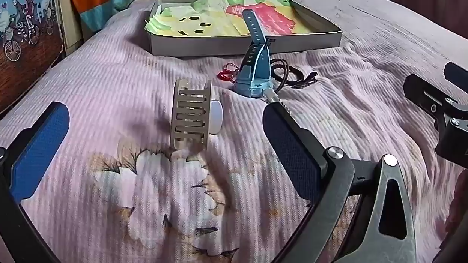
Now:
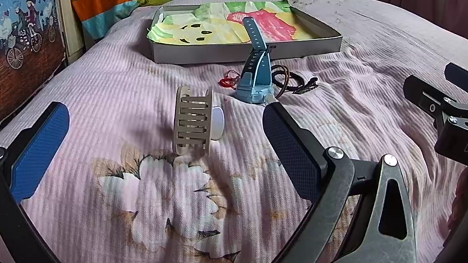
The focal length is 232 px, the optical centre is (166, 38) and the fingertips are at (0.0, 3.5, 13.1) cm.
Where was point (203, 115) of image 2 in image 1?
[202, 109]
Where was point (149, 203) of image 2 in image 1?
[146, 199]
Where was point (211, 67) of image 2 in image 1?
[210, 60]
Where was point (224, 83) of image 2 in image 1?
[223, 76]
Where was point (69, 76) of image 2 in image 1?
[66, 68]
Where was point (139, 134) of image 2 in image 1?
[136, 128]
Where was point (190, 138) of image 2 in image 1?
[187, 132]
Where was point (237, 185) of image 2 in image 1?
[236, 181]
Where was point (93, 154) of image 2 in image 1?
[89, 148]
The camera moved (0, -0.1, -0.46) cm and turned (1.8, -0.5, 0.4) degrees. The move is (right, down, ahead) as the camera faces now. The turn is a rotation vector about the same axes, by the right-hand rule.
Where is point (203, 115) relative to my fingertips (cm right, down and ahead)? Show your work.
In image 1: (202, 109)
Lens distortion: small
With the camera's turn undone = (202, 109) rotated by (-1.8, 0.5, -0.4) degrees = (205, 117)
Parallax in x = 205 − 203 = 2 px, too small to triangulate
Estimated depth ≈ 17.4 cm
Right of the camera ≈ 2.9 cm
Down from the camera ≈ 6.1 cm
From the fingertips = (right, down, depth) − fingertips = (2.9, 6.1, 17.4) − (0.0, 3.5, 13.1) = (2.9, 2.6, 4.3) cm
If I closed now, would that point be between the fingertips? no
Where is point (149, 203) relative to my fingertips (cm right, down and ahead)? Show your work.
In image 1: (146, 199)
Lens distortion: too large to triangulate
Estimated depth ≈ 13.6 cm
Right of the camera ≈ -1.2 cm
Down from the camera ≈ 12.0 cm
From the fingertips = (right, down, depth) − fingertips = (-1.2, 12.0, 13.6) − (0.0, 3.5, 13.1) = (-1.2, 8.5, 0.5) cm
If I closed now, would that point be between the fingertips? no
